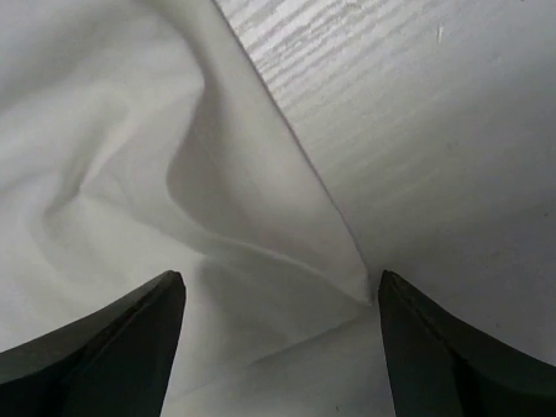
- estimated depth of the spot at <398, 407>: 122 mm.
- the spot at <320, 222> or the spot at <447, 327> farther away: The spot at <320, 222>.
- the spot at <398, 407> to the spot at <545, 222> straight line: 65 mm.
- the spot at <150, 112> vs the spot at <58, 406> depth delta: 77 mm.
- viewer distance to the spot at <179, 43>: 143 mm.
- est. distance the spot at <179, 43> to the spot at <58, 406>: 104 mm.
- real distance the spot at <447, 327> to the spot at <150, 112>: 106 mm.
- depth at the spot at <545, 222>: 130 mm.
